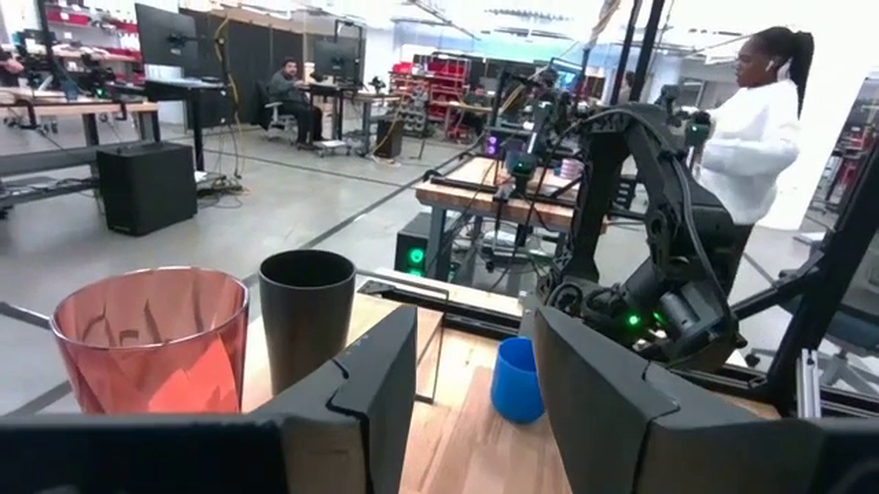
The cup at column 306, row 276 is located 0.318 metres from the end effector's fingertips.
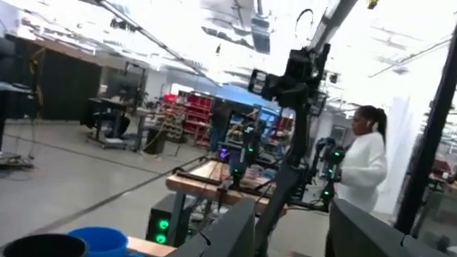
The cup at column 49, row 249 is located 0.371 metres from the end effector's fingertips.
